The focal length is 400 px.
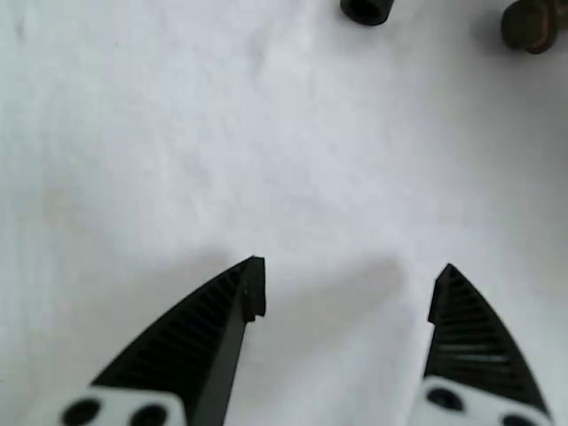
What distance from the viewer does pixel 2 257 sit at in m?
0.163

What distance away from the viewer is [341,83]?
6.25 inches

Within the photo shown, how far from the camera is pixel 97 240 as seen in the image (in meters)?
0.160

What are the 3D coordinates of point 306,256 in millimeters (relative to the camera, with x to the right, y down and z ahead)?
(8, 17, 150)

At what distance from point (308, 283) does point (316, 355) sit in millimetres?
26

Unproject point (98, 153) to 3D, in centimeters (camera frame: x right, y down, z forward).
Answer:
(-7.6, -2.4, 16.4)

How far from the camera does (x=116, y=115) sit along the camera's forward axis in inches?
6.50

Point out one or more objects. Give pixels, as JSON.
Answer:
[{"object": "sleeve", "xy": [366, 10]}]

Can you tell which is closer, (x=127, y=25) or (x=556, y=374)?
(x=556, y=374)

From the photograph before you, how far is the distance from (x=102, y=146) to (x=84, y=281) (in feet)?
0.179

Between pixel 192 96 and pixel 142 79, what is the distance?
23 mm

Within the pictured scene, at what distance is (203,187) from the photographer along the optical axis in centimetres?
15.7

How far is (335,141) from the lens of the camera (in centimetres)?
15.5

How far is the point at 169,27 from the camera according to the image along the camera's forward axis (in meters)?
0.168

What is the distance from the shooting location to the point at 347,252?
0.487 ft

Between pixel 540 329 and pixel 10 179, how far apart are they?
212 mm
